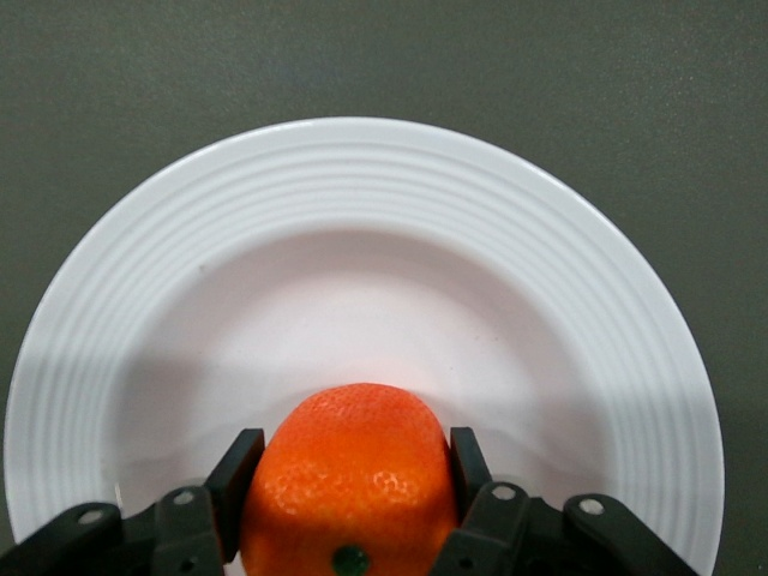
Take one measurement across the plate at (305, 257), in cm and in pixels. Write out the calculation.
Physical size: about 20.2 cm
Opposite edges: (32, 320), (699, 354)
Apparent size = sqrt((699 - 32)^2 + (354 - 320)^2) = 668 px
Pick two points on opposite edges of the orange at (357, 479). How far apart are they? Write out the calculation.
Physical size: about 5.2 cm
Opposite edges: (253, 479), (450, 479)
Apparent size = 450 - 253 = 197 px
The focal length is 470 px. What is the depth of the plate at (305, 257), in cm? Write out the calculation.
Distance from the camera = focal length * physical size / apparent size = 470 * 20.2 / 668 = 14.2 cm
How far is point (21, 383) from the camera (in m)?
0.146
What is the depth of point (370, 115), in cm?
16.3
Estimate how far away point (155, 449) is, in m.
0.160
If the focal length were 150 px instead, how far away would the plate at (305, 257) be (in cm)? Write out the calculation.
Distance from the camera = focal length * physical size / apparent size = 150 * 20.2 / 668 = 4.5 cm
